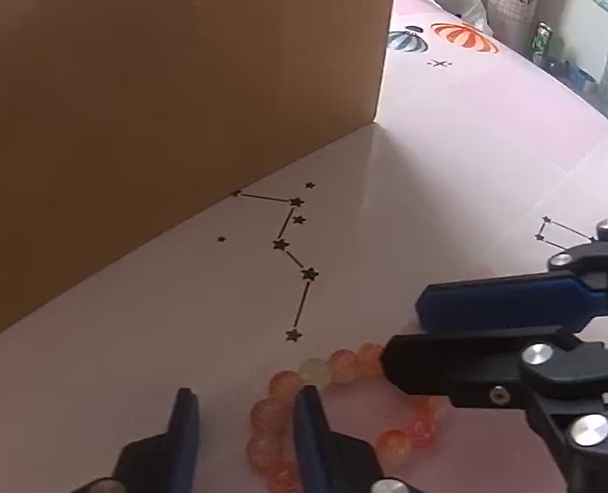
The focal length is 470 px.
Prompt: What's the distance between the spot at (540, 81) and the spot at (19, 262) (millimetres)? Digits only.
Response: 337

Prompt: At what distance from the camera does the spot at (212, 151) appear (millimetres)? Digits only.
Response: 157

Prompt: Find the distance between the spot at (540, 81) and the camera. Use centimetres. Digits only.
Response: 29.8

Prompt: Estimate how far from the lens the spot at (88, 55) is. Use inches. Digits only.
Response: 4.0

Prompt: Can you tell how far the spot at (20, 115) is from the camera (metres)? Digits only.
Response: 0.096

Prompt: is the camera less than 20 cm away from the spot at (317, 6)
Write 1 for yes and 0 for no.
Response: 1

